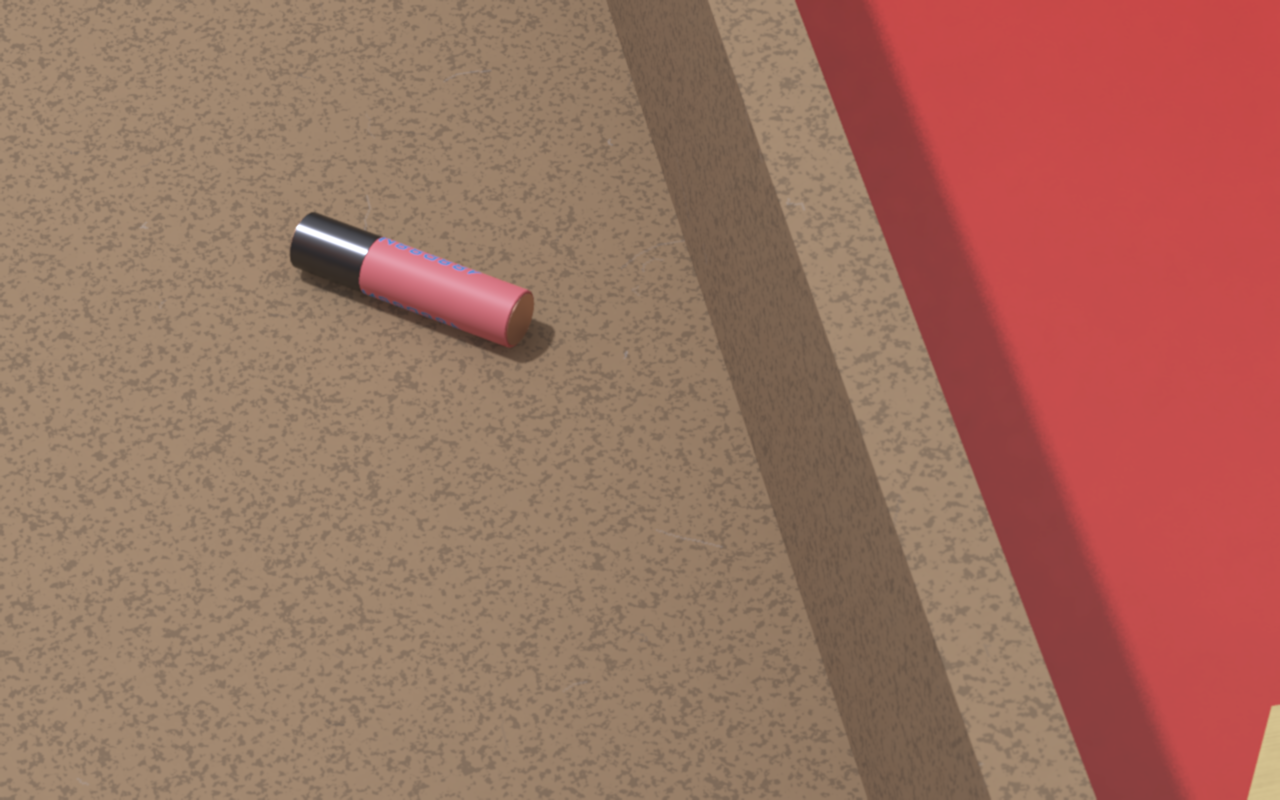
[INFO] direct distance the point at column 403, row 797–the battery at column 412, row 279 (centimetres): 10.7
[INFO] the battery at column 412, row 279 camera depth (centimetres): 69.8
[INFO] the point at column 152, row 335 camera depth (centimetres): 70.2
[INFO] sensor-to-point at column 403, row 797 distance (centimetres): 63.0
[INFO] distance between the point at column 152, row 335 and the point at column 612, row 606 (centimetres): 10.3
[INFO] distance the point at column 1127, row 238 to the point at column 454, row 77 (centimetres): 12.9
[INFO] depth at the point at column 1127, row 238 (centimetres): 72.0
